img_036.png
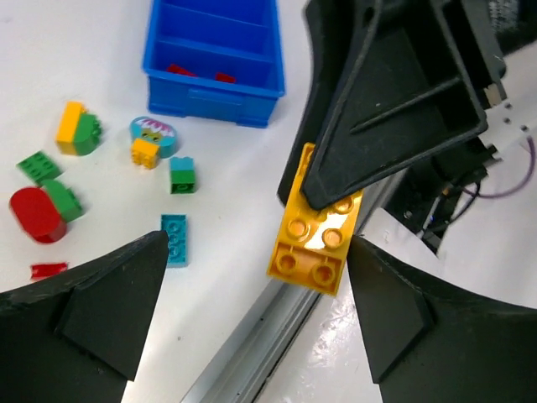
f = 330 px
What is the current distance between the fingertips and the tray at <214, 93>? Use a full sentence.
The separation between the fingertips and the tray at <214, 93> measures 35.8 cm.
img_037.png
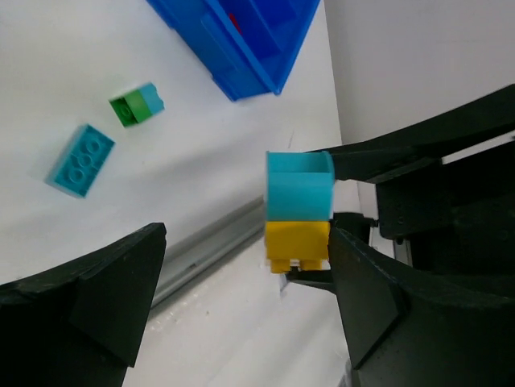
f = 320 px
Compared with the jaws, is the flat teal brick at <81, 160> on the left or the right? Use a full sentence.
Measured against the claw, the flat teal brick at <81, 160> lies left.
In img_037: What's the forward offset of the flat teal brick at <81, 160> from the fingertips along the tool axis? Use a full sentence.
Ignoring sideways offset, the flat teal brick at <81, 160> is ahead of the fingertips along the gripper's axis by 13.1 cm.
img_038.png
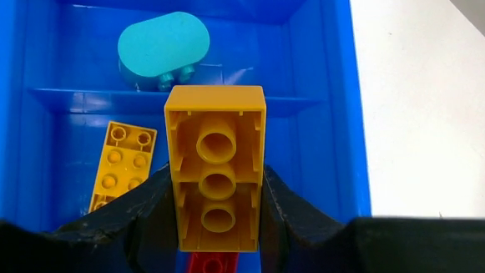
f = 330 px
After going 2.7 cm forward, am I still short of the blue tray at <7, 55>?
Yep
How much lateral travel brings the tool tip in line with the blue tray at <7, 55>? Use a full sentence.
With respect to the gripper tips, the lateral displacement of the blue tray at <7, 55> is 9.6 cm left.
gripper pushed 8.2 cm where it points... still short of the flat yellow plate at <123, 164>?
Nope
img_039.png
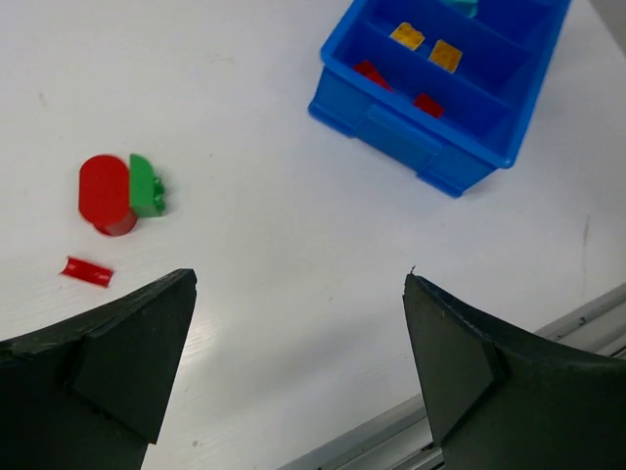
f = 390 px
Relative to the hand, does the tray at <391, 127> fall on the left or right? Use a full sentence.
To grasp the tray at <391, 127>, the jaws have to slide right.
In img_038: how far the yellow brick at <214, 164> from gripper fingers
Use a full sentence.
The straight-line distance between the gripper tips and the yellow brick at <214, 164> is 3.8 cm.
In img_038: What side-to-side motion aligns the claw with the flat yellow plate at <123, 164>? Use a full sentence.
The horizontal offset in the image from the tool tip to the flat yellow plate at <123, 164> is 6.5 cm left.
